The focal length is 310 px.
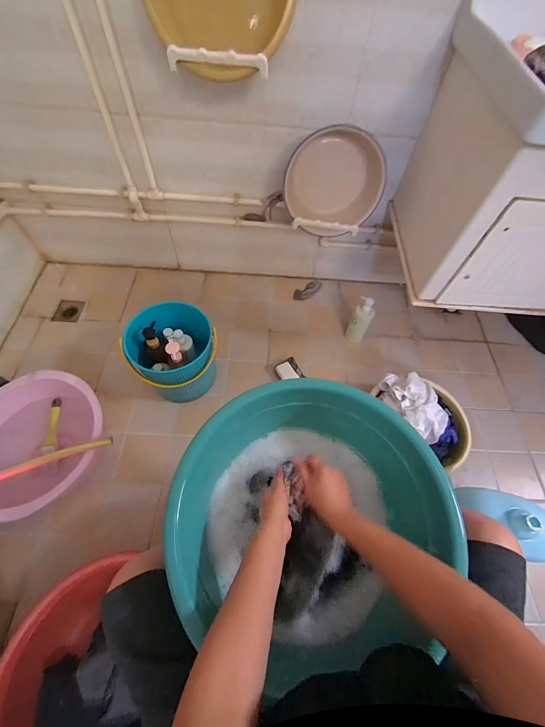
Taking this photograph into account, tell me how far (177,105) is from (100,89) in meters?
0.196

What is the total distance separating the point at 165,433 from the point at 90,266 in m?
0.890

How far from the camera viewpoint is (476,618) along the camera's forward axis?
0.328 m

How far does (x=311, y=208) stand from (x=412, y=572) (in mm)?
991

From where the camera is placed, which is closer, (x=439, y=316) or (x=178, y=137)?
(x=178, y=137)

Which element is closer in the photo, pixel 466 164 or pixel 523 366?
pixel 466 164

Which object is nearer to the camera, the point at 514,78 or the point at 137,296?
the point at 514,78

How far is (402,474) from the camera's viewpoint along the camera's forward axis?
1.776ft

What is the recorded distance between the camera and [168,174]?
3.355ft

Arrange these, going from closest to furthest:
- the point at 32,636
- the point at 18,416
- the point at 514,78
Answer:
1. the point at 514,78
2. the point at 32,636
3. the point at 18,416

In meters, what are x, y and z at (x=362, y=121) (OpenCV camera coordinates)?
(0.257, -0.695, 0.881)

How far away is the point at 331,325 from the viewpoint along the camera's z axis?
122.5cm

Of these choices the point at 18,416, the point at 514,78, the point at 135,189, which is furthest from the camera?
the point at 135,189

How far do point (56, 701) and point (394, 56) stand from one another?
63.86 inches

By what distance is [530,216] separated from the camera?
620 millimetres

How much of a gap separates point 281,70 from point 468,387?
115.8 cm

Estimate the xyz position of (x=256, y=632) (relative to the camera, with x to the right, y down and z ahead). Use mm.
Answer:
(-18, 312, 356)

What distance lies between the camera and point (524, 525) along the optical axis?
0.625 metres

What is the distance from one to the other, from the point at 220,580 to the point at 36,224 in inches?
55.00

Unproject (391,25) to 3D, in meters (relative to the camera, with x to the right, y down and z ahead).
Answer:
(0.279, -0.788, 0.716)

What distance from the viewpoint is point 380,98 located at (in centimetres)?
83.9

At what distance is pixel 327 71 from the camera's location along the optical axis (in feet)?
2.567

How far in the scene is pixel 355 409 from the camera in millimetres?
558
